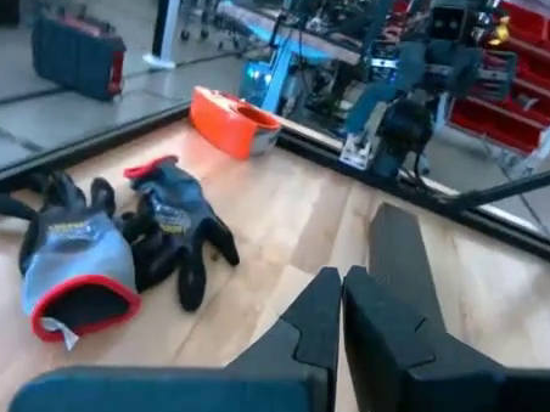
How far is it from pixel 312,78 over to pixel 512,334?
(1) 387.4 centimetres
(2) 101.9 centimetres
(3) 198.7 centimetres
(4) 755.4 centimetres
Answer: 3
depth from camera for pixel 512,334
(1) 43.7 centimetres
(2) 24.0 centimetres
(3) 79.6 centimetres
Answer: 1
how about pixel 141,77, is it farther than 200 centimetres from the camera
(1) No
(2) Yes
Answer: 2
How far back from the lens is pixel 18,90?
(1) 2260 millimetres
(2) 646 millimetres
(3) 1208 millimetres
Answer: 1
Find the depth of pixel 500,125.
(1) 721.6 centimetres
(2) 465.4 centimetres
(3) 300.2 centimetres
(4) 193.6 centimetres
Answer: 3
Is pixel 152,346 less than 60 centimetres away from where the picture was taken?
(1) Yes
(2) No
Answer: 1
